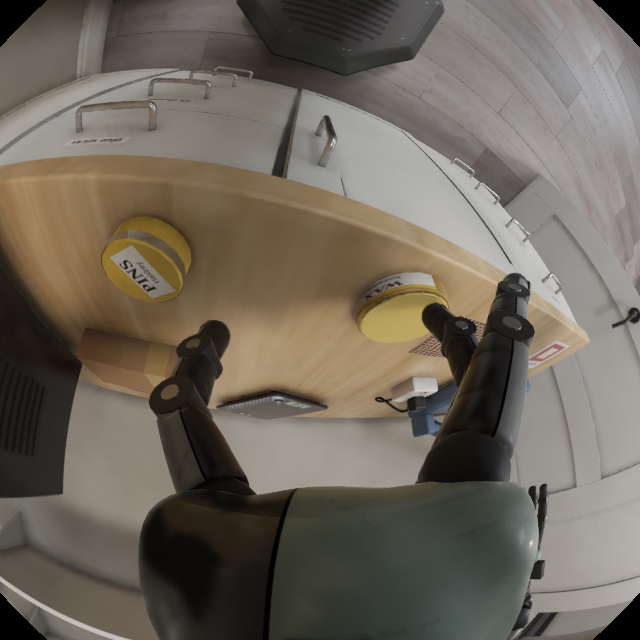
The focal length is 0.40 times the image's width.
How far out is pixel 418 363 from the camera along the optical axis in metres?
0.378

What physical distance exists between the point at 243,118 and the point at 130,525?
0.886 metres

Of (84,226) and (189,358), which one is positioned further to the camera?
(84,226)

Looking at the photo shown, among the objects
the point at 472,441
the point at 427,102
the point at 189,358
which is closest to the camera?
the point at 472,441

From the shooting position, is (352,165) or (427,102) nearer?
(352,165)

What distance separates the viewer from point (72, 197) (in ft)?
0.336

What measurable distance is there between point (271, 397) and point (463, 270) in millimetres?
373

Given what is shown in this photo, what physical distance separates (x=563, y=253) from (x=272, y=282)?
4.150 feet

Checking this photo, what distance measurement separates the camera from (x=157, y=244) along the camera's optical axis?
130 mm

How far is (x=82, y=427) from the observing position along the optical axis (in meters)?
0.429

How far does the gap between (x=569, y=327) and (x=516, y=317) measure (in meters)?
0.485

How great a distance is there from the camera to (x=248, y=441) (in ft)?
2.025

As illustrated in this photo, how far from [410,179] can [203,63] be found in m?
0.894

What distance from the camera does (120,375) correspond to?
0.273 metres

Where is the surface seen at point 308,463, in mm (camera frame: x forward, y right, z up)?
(642, -33, -409)

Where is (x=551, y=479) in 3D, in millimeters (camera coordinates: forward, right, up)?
(559, 928, -639)

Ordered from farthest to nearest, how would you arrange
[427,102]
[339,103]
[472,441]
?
1. [427,102]
2. [339,103]
3. [472,441]

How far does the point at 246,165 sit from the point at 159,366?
9.95 inches

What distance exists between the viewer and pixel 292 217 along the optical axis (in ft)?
0.494

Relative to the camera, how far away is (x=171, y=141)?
6.63 inches

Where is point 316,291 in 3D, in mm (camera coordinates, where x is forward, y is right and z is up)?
(216, -3, 24)

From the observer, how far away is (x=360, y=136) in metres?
0.370

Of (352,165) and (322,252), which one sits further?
(352,165)
